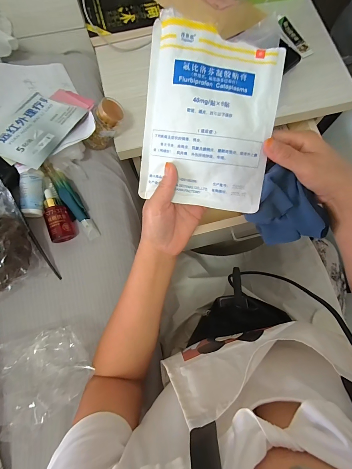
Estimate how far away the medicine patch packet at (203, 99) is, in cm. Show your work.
Edge pixels: (208, 25), (181, 204)
True size ≈ 20.5 cm
Size in the image = sqrt((208 - 181)^2 + (204 - 25)^2) = 181 px
Focal length ≈ 230 px
Distance from the camera = focal length * true size / size in the image = 230 * 20.5 / 181 = 26.0 cm
